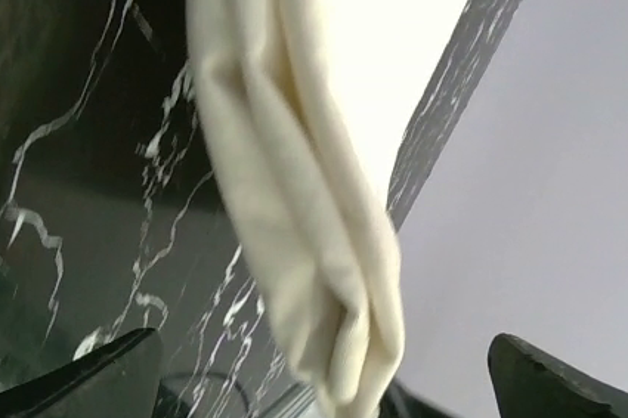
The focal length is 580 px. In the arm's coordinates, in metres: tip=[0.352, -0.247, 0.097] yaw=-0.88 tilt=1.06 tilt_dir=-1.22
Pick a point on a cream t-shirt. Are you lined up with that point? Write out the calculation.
Cream t-shirt: pixel (302, 194)
Where the gripper would land, going straight down: (71, 194)
Error right in the picture ≈ 0.033 m
Error up in the picture ≈ 0.005 m
Picture right, in the arm's axes = (cos(yaw), sin(yaw)) = (cos(-0.88), sin(-0.88)) = (0.637, -0.771)
Picture up, in the arm's axes = (-sin(yaw), cos(yaw)) = (0.771, 0.637)
Move = error right * picture right + error up * picture up = 0.033 * (0.637, -0.771) + 0.005 * (0.771, 0.637) = (0.025, -0.022) m
Target = tip + move = (0.352, -0.247) + (0.025, -0.022) = (0.377, -0.269) m
Length of the move = sqrt(0.025^2 + (-0.022)^2) = 0.033 m
Lined up (within 0.02 m)? 0.033 >= 0.02, so no
